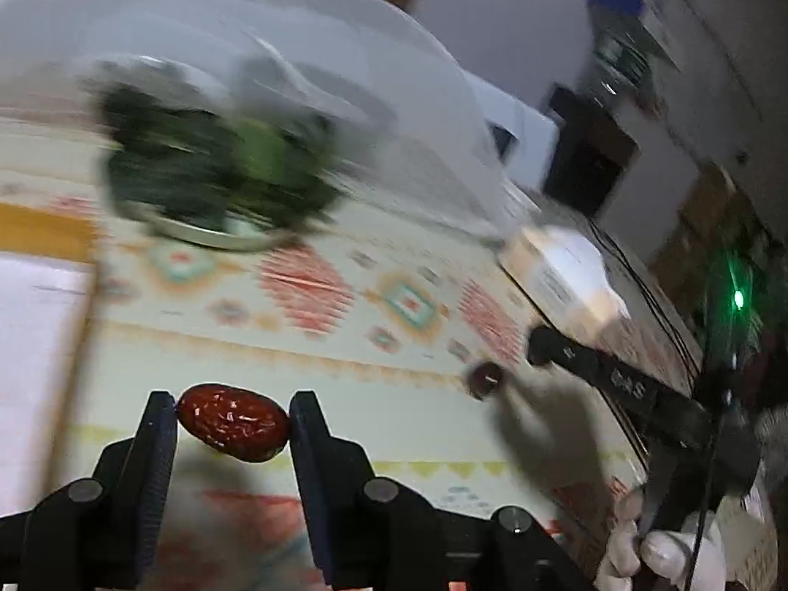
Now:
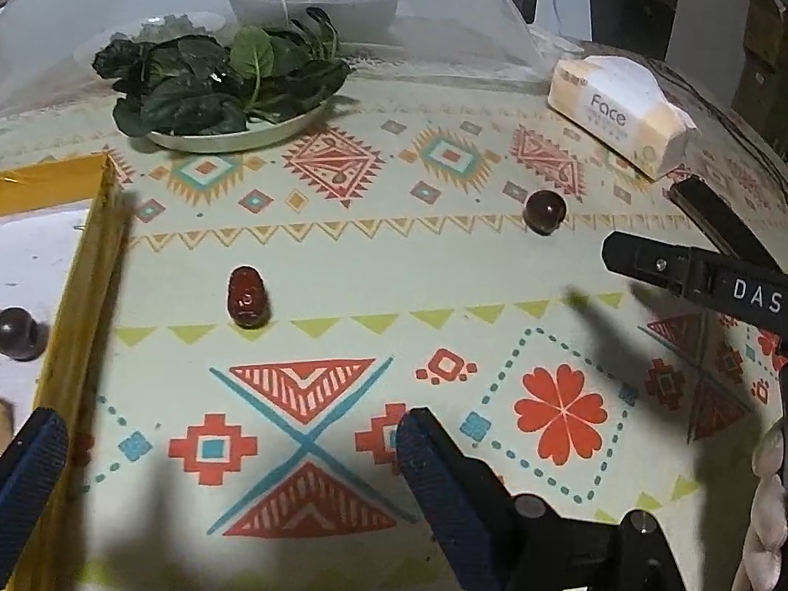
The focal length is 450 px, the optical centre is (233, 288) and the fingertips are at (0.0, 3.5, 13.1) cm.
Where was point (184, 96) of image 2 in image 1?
[184, 178]
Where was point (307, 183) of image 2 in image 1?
[279, 304]
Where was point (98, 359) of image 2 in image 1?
[55, 455]
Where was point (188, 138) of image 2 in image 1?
[174, 222]
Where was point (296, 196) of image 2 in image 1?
[267, 315]
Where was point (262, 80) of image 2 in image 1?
[265, 185]
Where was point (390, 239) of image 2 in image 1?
[350, 383]
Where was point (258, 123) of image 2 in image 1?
[238, 221]
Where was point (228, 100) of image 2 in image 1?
[221, 191]
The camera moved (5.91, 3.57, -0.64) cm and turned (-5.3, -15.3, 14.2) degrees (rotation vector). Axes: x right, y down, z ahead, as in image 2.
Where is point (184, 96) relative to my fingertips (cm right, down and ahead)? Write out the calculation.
Match in image 1: (184, 178)
Lens distortion: small
Corrected for the turn = (184, 178) rotated by (5.3, 15.3, -14.2) degrees = (272, 134)
Disparity in x = 272 − 184 = 88 px
Pixels from centre = 272 − 233 = 39 px
Depth = (focal length × move right − pixels from centre × move ahead) / disparity = (450 × 5.91 − 39 × (-0.64)) / 88 = (2659.5 − (-24.96)) / 88 = 2684.46 / 88 = 30.5 cm
Right of the camera ≈ -3.6 cm
Down from the camera ≈ -14.0 cm
Offset = (right, down, depth) − fingertips = (-3.6, -14.0, 30.5) − (0.0, 3.5, 13.1) = (-3.6, -17.5, 17.4) cm
Is that point where the fingertips would close? no
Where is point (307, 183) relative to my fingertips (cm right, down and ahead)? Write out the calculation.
Match in image 1: (279, 304)
Lens distortion: small
Corrected for the turn = (279, 304) rotated by (5.3, 15.3, -14.2) degrees = (403, 234)
Disparity in x = 403 − 307 = 96 px
Pixels from centre = 403 − 233 = 170 px
Depth = (focal length × move right − pixels from centre × move ahead) / disparity = (450 × 5.91 − 170 × (-0.64)) / 96 = (2659.5 − (-108.8)) / 96 = 2768.3 / 96 = 28.8 cm
Right of the camera ≈ 4.9 cm
Down from the camera ≈ -6.9 cm
Offset = (right, down, depth) − fingertips = (4.9, -6.9, 28.8) − (0.0, 3.5, 13.1) = (4.9, -10.4, 15.7) cm
Is that point where the fingertips would close? no
